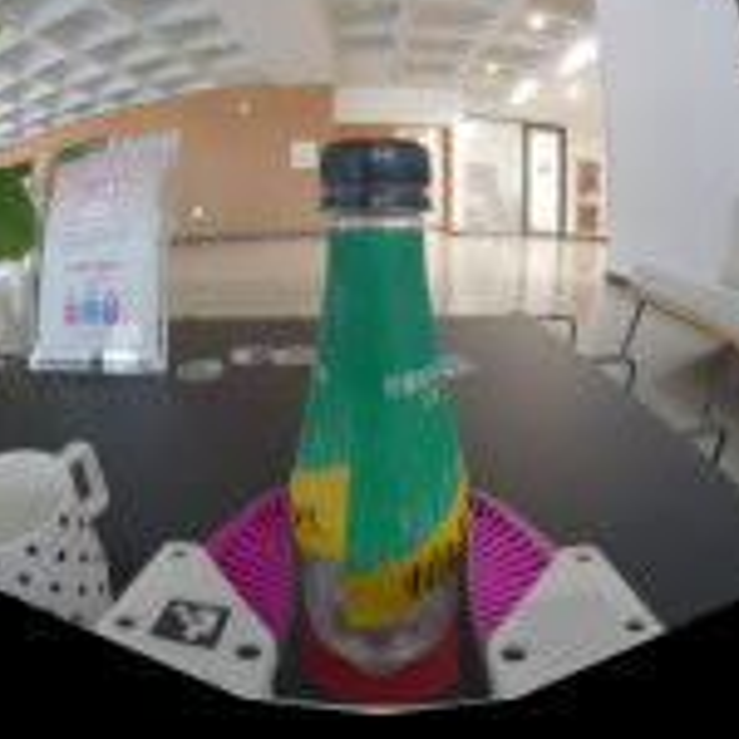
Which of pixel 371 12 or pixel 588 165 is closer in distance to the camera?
pixel 371 12

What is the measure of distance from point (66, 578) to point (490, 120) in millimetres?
6808

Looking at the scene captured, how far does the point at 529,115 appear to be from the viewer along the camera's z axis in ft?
17.27

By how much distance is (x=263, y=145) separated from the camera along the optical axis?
19.290 feet

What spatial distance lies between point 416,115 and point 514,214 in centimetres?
219.7

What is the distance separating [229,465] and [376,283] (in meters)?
0.29

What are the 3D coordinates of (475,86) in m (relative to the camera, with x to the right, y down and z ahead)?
(1.652, -4.371, 5.517)

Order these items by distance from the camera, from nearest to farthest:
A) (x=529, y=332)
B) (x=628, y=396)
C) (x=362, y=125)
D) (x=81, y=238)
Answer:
(x=628, y=396) → (x=81, y=238) → (x=529, y=332) → (x=362, y=125)

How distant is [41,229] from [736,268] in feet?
8.42

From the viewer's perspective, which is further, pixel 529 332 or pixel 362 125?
pixel 362 125

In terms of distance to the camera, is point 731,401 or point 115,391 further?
point 731,401

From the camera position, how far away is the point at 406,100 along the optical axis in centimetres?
579.5

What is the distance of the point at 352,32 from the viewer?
4.17 meters

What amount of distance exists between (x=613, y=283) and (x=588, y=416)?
345.9 centimetres

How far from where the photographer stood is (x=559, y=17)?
3.20 metres

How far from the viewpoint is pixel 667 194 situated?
225.9 cm

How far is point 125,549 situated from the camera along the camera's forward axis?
23.0cm

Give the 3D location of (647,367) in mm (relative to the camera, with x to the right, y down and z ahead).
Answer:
(1251, 20, 1654)

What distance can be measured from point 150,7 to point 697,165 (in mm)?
5477

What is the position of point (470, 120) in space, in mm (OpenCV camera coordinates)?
(1502, -3662, 5515)

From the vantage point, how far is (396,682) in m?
0.15

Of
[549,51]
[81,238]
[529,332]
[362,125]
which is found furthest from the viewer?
[362,125]

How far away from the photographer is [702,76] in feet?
4.94
